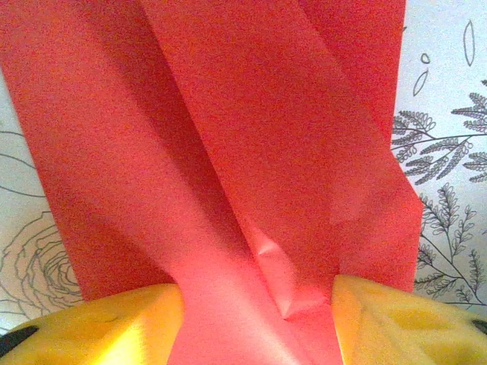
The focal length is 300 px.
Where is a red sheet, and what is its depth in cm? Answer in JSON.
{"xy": [134, 93], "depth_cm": 6.9}
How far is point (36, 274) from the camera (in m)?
0.077
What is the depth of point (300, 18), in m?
0.073
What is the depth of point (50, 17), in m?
0.061
